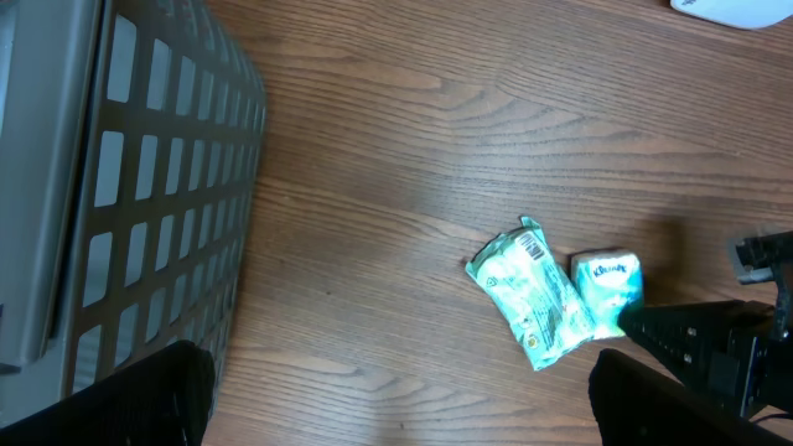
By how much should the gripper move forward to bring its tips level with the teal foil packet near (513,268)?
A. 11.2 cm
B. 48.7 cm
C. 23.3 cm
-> C
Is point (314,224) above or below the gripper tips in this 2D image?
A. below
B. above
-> B
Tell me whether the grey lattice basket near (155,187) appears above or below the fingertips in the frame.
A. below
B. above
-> B
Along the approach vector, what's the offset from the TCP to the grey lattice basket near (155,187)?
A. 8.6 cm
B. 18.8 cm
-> A
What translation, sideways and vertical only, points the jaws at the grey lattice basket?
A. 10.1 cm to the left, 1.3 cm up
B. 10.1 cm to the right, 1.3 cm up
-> A
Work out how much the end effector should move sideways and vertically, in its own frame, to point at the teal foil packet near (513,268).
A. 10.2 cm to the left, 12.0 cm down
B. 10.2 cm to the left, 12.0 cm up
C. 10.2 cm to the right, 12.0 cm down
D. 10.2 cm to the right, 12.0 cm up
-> C
